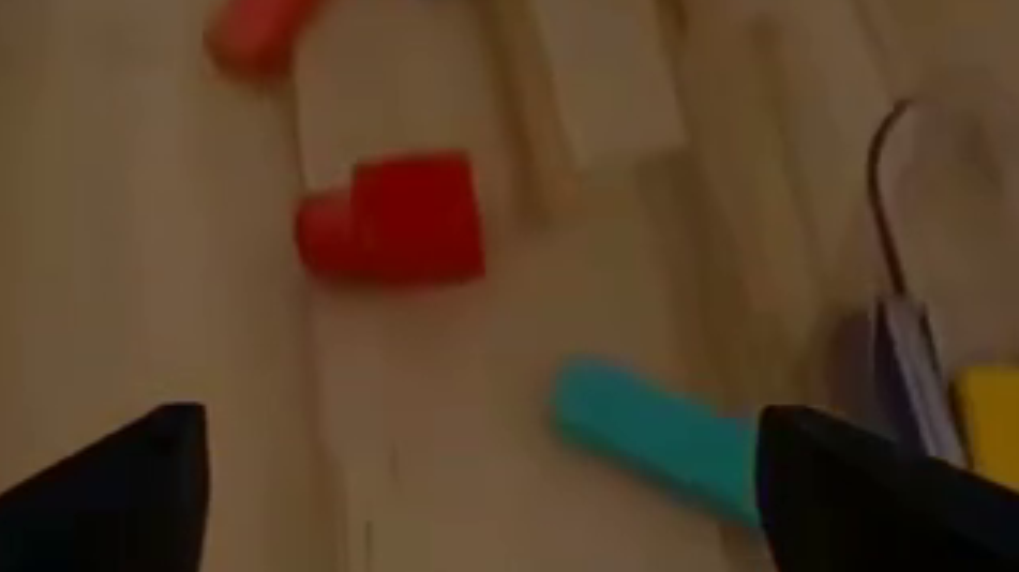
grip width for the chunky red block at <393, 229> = 4.0 cm
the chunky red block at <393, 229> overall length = 5.8 cm
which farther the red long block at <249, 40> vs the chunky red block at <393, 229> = the red long block
